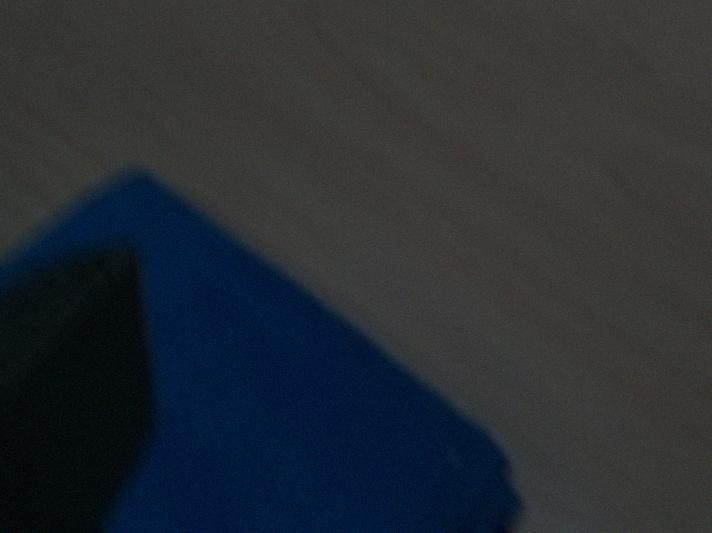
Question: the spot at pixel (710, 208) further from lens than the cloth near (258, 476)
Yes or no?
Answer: Yes

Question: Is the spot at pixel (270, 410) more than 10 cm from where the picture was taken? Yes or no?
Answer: Yes

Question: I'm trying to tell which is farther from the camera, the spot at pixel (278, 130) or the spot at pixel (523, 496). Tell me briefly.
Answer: The spot at pixel (278, 130) lies farther out.

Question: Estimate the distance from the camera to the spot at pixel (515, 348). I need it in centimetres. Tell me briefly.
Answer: 23.1 cm, roughly.

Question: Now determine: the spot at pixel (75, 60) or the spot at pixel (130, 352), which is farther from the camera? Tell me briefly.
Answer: The spot at pixel (75, 60) sits farther back.

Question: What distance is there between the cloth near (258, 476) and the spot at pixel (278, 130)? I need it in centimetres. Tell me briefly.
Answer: Close to 13.0 cm.

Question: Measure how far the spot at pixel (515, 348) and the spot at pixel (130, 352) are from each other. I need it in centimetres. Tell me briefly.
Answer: Straight line: 15.5 cm.

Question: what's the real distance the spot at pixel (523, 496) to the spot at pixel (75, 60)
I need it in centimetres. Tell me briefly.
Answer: roughly 23.2 cm

